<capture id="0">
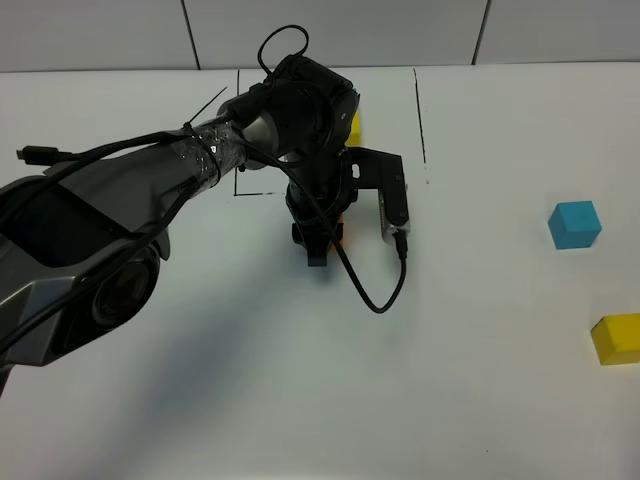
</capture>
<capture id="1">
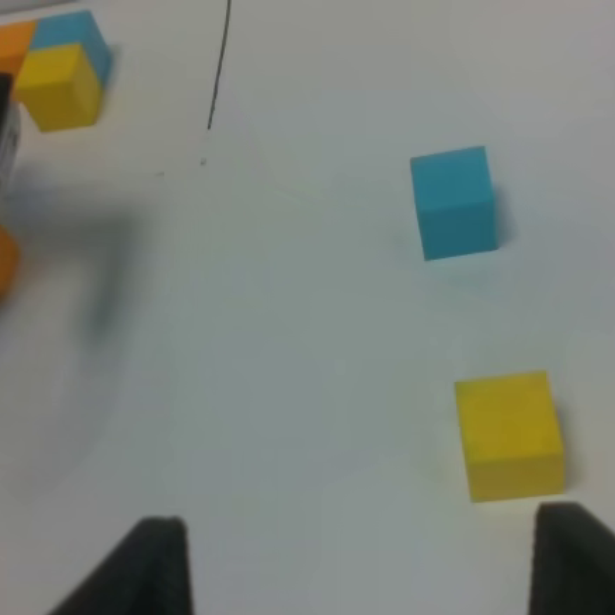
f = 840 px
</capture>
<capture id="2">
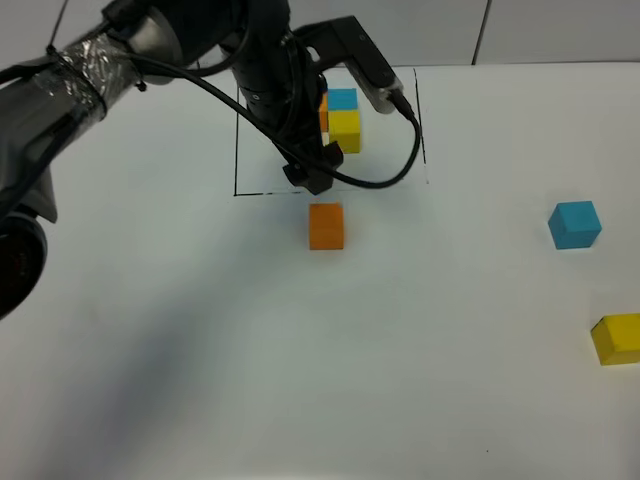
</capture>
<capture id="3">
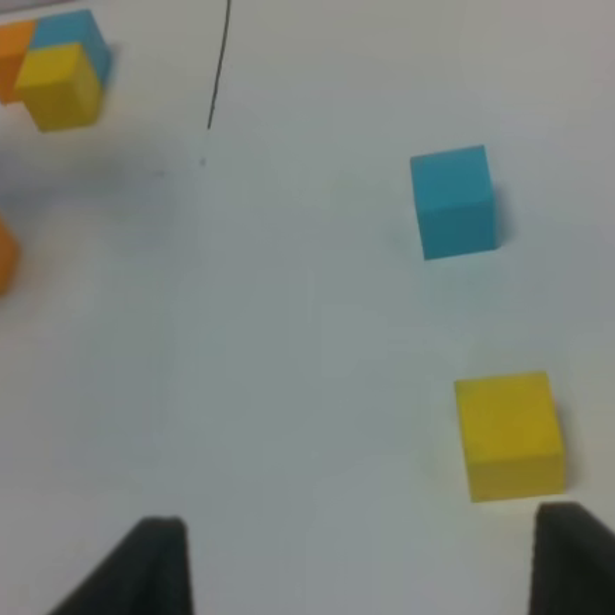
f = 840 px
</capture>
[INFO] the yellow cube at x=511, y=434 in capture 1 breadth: 41 millimetres
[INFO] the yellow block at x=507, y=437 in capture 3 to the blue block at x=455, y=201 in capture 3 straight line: 135 millimetres
